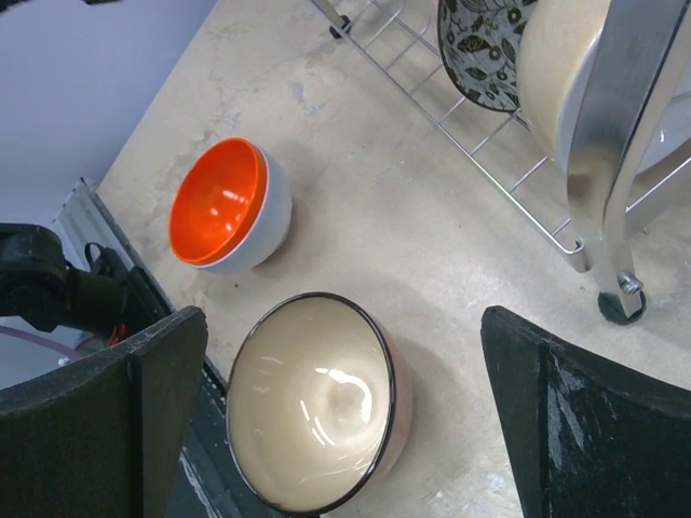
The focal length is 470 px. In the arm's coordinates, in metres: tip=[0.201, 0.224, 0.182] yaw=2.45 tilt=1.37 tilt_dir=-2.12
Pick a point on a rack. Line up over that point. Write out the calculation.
Rack: at (611, 200)
Spot straight below the gripper: (510, 389)
Gap right in the picture ≈ 0.079 m
Gap up in the picture ≈ 0.030 m
Picture right, in the arm's axes = (cos(yaw), sin(yaw)) = (cos(2.45), sin(2.45)) = (-0.770, 0.638)
Picture up, in the arm's axes = (-sin(yaw), cos(yaw)) = (-0.638, -0.770)
Move = gap right × picture right + gap up × picture up = 0.079 × (-0.770, 0.638) + 0.030 × (-0.638, -0.770) = (-0.080, 0.027) m
Target = tip + move = (0.201, 0.224) + (-0.080, 0.027) = (0.121, 0.251) m
Length of the move = √((-0.080)² + 0.027²) = 0.084 m
Lined up before the move (within 0.02 m)? 0.084 ≥ 0.02, so no
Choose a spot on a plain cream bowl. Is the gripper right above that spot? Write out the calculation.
Plain cream bowl: at (319, 404)
Spot straight below the gripper: (510, 389)
Gap right in the picture ≈ -0.140 m
Gap up in the picture ≈ 0.002 m
Picture right, in the arm's axes = (cos(yaw), sin(yaw)) = (cos(2.45), sin(2.45)) = (-0.770, 0.638)
Picture up, in the arm's axes = (-sin(yaw), cos(yaw)) = (-0.638, -0.770)
Move = gap right × picture right + gap up × picture up = -0.140 × (-0.770, 0.638) + 0.002 × (-0.638, -0.770) = (0.107, -0.091) m
Target = tip + move = (0.201, 0.224) + (0.107, -0.091) = (0.308, 0.133) m
Length of the move = √(0.107² + (-0.091)²) = 0.140 m
Lined up (within 0.02 m)? 0.140 ≥ 0.02, so no
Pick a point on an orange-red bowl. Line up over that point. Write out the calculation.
Orange-red bowl: at (220, 191)
Spot straight below the gripper: (510, 389)
Gap right in the picture ≈ -0.215 m
Gap up in the picture ≈ 0.186 m
Picture right, in the arm's axes = (cos(yaw), sin(yaw)) = (cos(2.45), sin(2.45)) = (-0.770, 0.638)
Picture up, in the arm's axes = (-sin(yaw), cos(yaw)) = (-0.638, -0.770)
Move = gap right × picture right + gap up × picture up = -0.215 × (-0.770, 0.638) + 0.186 × (-0.638, -0.770) = (0.047, -0.280) m
Target = tip + move = (0.201, 0.224) + (0.047, -0.280) = (0.248, -0.056) m
Length of the move = √(0.047² + (-0.280)²) = 0.284 m
Lined up before the move (within 0.02 m)? 0.284 ≥ 0.02, so no
